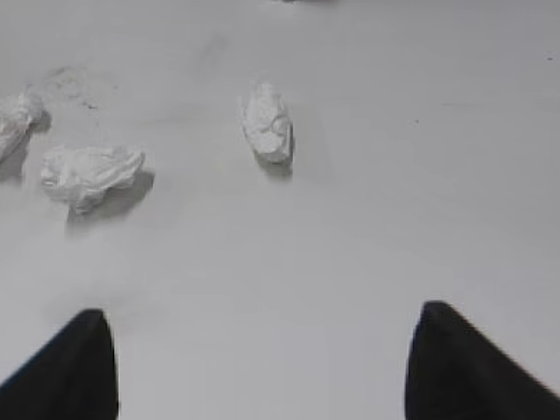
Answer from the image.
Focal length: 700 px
> Which is nearest the camera out of the wads at (267, 127) and pixel (35, 6)?
the wads at (267, 127)
> Assess if pixel (302, 87) is at a larger distance from the camera than pixel (417, 232). Write 1 for yes and 0 for no.
1
> Say how far pixel (200, 303) is from the wads at (267, 127).
around 5.2 inches
> How far does pixel (67, 305) lie from the point of view of this shot?
around 15.0 inches
> Which of the two, pixel (200, 303) or pixel (435, 127), is further from the camera?
pixel (435, 127)
